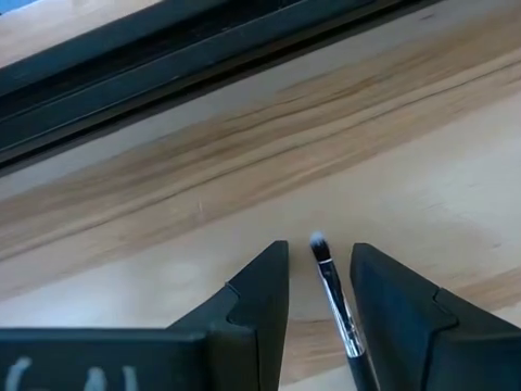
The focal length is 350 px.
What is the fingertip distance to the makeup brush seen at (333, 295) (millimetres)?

Approximately 11 mm.

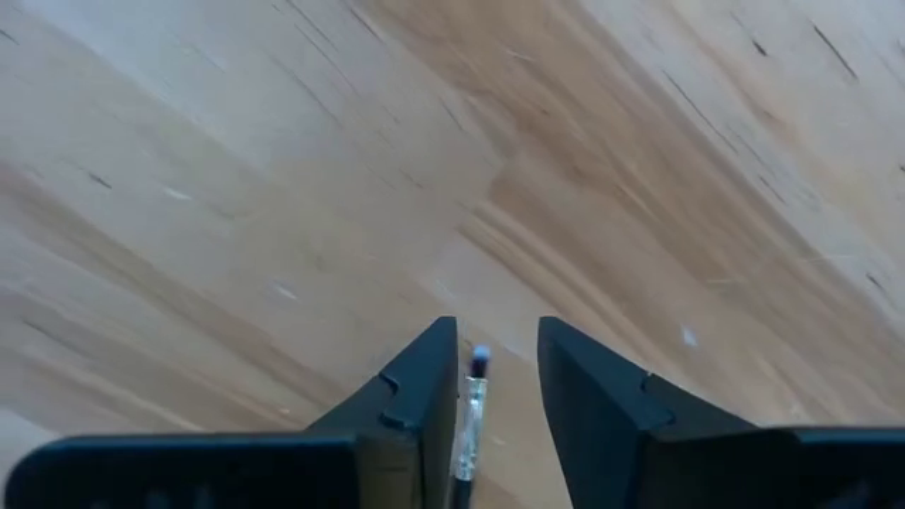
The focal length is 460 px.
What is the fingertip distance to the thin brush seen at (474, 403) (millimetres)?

Approximately 32 mm.

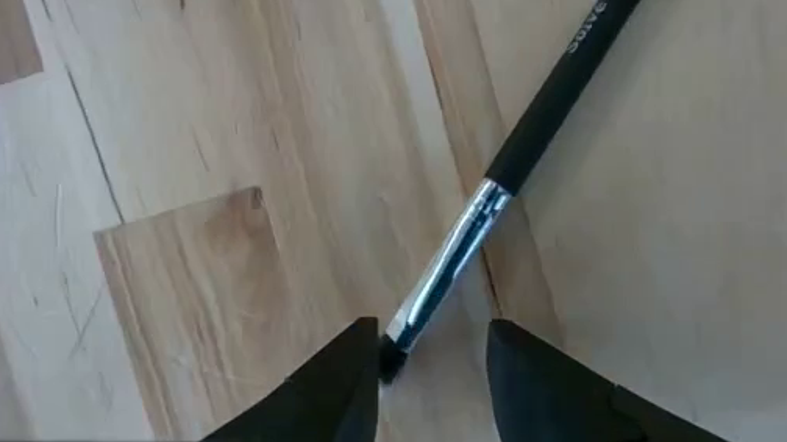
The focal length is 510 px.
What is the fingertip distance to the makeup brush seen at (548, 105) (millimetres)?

Approximately 56 mm.

